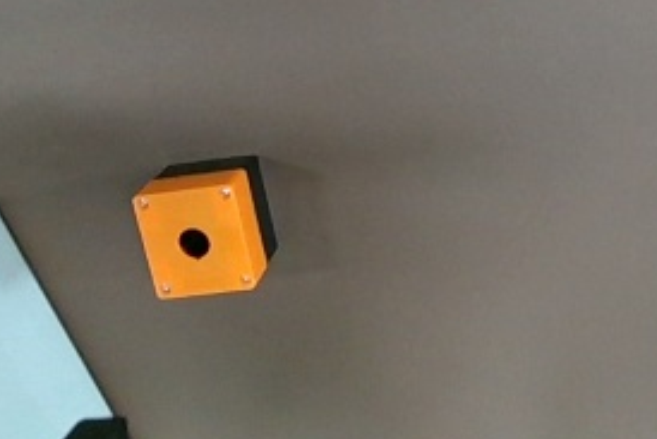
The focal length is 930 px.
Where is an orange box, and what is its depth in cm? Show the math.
Position in the image: (202, 219)
Endpoints: (192, 164), (218, 291)
Span in pixels = √((218 - 192)² + (291 - 164)²) = 130 px
True span ≈ 9.2 cm
Depth = focal length · true span / span in pixels = 930 · 9.2 / 130 = 65.8 cm
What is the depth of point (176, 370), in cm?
73.8
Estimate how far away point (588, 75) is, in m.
0.65
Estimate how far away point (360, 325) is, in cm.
71.7
